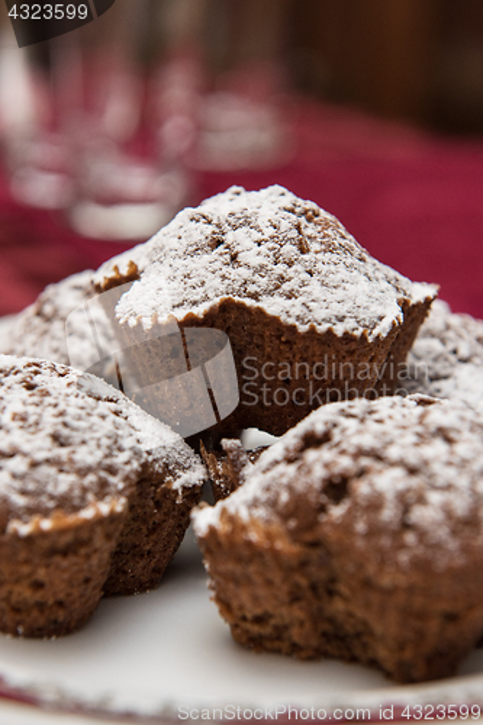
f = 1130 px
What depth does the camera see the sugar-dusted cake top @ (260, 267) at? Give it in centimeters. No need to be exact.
Estimated at 23 centimeters.
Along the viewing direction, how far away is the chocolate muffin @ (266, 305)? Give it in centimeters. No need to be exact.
Maybe 22 centimeters.
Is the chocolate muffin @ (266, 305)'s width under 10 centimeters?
Yes
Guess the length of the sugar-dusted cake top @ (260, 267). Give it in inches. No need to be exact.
I'd say 3 inches.
